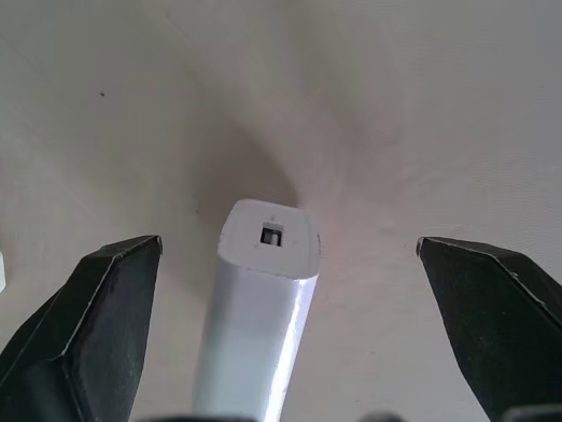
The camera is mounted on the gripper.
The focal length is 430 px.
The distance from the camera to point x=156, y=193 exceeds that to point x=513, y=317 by 5 centimeters.
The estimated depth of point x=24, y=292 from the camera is 14 centimeters.
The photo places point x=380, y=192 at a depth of 13 centimeters.
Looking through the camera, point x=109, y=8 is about 11 centimeters away.
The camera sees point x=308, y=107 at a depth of 12 centimeters.
